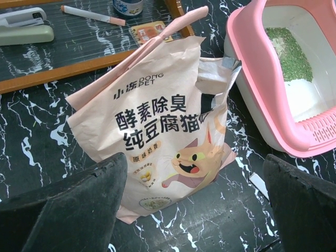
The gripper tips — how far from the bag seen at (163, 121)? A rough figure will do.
0.17 meters.

